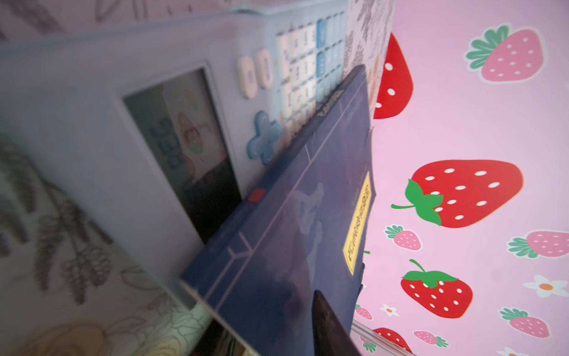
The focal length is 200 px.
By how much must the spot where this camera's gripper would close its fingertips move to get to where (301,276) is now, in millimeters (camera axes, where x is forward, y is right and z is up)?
(8, 14, 8)

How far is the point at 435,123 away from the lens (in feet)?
1.25

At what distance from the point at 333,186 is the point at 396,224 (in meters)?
0.51

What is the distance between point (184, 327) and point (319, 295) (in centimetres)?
6.6

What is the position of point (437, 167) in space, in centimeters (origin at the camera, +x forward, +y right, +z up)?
(41.9, 34.0, 3.8)

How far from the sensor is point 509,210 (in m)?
0.39

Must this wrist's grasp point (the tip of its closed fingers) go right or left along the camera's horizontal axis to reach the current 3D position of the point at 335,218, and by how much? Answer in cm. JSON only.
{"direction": "right", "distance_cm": 4.2}

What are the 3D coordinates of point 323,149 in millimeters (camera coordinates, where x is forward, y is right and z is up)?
(116, 27, 20)

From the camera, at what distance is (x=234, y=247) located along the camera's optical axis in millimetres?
65

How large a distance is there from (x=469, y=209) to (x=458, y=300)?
11.93 inches

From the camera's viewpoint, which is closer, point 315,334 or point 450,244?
point 315,334

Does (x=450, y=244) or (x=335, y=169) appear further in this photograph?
(x=450, y=244)

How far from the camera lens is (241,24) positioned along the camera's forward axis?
6.3 centimetres

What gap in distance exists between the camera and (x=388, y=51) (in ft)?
1.20

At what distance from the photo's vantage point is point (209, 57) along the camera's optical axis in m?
0.06

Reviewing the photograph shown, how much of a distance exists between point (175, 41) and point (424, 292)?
0.81 m

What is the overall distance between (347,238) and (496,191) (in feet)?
1.43

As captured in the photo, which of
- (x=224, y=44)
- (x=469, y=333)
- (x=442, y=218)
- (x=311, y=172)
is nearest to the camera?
(x=224, y=44)

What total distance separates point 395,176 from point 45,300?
548 mm

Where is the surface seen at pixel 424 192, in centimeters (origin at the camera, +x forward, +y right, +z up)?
(46.0, 34.3, -1.2)

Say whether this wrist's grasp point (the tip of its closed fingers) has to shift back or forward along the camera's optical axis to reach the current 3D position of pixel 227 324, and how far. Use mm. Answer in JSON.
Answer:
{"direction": "back", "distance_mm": 31}

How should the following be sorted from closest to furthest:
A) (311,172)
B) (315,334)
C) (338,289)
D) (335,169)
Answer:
(315,334), (311,172), (335,169), (338,289)

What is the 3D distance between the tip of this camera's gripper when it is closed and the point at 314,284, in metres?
0.03

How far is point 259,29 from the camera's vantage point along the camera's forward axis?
6.9 centimetres

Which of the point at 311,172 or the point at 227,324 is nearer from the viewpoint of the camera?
the point at 227,324

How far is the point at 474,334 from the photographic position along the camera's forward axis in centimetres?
58.6

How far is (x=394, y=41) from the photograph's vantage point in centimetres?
35.3
